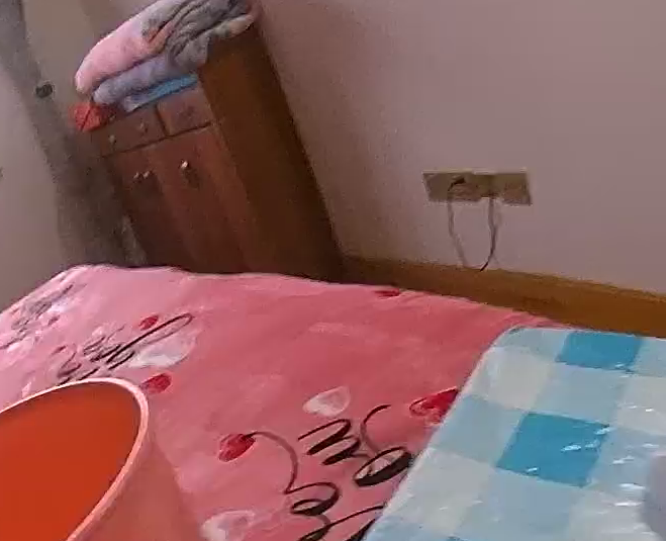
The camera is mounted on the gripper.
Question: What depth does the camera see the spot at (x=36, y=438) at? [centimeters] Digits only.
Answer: 32.1

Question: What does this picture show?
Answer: A tilted view of a room shows a pink surface covering with hearts and black lettering, an orange container, a blue and white checked item, a wooden cabinet with folded fabrics on top, and a wall outlet.

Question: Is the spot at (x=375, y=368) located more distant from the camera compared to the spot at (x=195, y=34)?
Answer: No

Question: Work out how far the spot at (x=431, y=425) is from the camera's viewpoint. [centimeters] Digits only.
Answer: 56.2

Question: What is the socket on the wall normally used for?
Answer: Supplying power to electrical devices

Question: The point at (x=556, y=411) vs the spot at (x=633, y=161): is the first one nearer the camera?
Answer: Yes

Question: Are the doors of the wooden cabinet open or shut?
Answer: The cabinet doors are shut.

